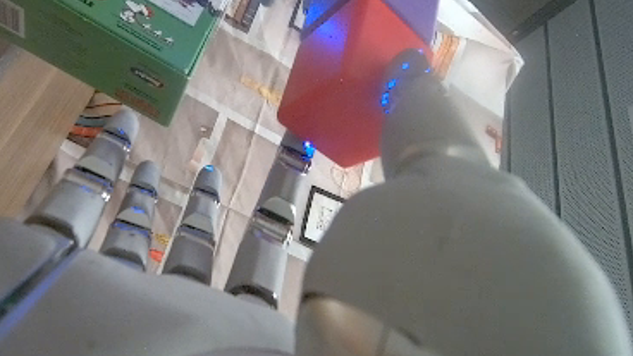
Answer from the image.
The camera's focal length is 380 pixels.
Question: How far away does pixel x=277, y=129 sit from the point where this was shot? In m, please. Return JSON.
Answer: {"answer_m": 0.699}

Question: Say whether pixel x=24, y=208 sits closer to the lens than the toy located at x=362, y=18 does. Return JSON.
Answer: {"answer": false}

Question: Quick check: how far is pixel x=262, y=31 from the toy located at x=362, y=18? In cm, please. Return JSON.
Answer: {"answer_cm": 66.2}

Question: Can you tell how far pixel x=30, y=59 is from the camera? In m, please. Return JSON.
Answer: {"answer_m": 0.325}

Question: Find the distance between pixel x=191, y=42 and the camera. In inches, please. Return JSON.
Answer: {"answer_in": 10.1}

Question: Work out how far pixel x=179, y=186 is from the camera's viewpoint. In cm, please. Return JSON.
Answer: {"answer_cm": 58.1}

